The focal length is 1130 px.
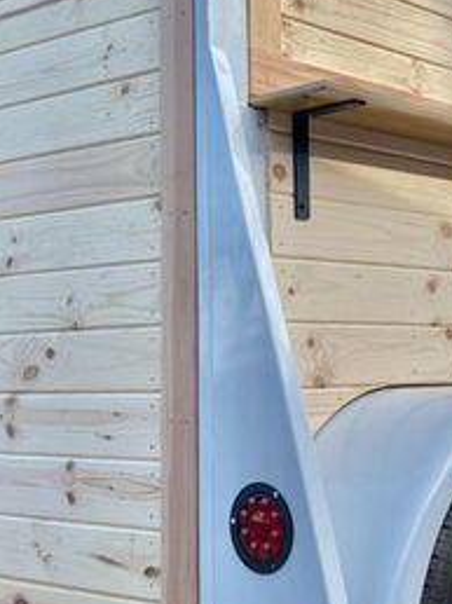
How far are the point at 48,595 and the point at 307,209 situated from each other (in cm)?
116

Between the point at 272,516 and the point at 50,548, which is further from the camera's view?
the point at 50,548

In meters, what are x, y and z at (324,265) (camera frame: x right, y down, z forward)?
(0.24, -0.09, 2.72)

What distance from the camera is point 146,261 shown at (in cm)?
270

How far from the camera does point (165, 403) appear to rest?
2.63 m

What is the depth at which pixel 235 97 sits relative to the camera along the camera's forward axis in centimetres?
255

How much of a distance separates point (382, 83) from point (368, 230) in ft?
1.44

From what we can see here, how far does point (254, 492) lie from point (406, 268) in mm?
853

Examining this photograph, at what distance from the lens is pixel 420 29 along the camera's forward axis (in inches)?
123

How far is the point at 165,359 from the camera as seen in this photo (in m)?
2.63

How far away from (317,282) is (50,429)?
2.59 feet

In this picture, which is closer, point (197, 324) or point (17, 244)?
point (197, 324)

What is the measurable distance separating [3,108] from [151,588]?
1.37m

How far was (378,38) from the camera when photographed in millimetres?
2989

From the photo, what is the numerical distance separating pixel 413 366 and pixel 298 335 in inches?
18.0

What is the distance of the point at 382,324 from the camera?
2859 mm

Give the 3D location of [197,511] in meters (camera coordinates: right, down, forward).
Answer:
(-0.06, 0.46, 2.52)

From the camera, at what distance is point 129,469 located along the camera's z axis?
270 centimetres

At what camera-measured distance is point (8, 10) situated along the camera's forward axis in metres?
3.16

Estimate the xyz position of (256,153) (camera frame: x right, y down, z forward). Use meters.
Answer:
(0.07, -0.34, 2.58)
